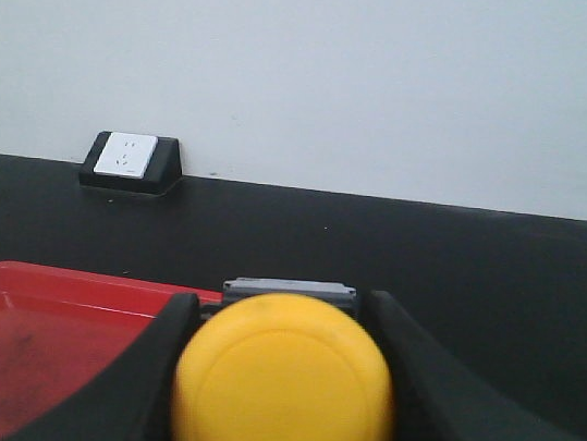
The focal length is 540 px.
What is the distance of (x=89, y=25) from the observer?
0.86 m

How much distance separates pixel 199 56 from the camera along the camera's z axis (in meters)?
0.84

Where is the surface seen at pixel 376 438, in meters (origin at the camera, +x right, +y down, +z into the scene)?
(0.013, 0.036, 0.091)

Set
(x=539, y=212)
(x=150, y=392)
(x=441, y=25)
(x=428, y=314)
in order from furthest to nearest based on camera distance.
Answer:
(x=539, y=212) → (x=441, y=25) → (x=428, y=314) → (x=150, y=392)

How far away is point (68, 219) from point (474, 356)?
58.3 cm

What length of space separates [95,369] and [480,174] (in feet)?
1.99

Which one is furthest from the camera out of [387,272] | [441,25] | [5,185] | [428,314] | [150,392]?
[5,185]

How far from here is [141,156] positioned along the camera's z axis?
0.89 m

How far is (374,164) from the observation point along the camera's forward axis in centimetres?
86.4

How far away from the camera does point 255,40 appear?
0.81 meters

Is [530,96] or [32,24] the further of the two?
[32,24]

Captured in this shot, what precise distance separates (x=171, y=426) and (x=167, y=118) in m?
0.87

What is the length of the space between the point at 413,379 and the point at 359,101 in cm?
76.9

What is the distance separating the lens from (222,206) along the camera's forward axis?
844 mm

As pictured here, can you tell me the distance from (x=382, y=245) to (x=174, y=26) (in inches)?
18.27

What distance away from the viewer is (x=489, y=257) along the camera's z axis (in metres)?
0.73

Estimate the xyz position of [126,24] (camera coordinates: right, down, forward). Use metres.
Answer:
(-0.266, -0.313, 0.847)

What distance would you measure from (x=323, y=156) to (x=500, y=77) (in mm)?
282

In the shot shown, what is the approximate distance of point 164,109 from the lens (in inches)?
35.57

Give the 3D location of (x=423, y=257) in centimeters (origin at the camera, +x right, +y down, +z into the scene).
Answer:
(17.1, 4.9, 72.4)

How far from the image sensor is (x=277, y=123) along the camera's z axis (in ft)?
2.85

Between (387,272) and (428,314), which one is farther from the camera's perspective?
(387,272)

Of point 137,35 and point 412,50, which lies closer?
point 412,50
